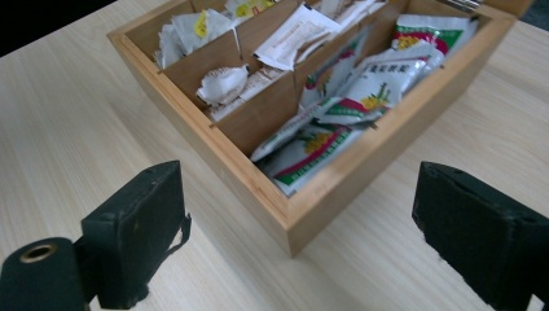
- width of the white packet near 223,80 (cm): 3.7
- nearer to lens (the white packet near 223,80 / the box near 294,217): box
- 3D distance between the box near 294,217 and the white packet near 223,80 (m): 0.135
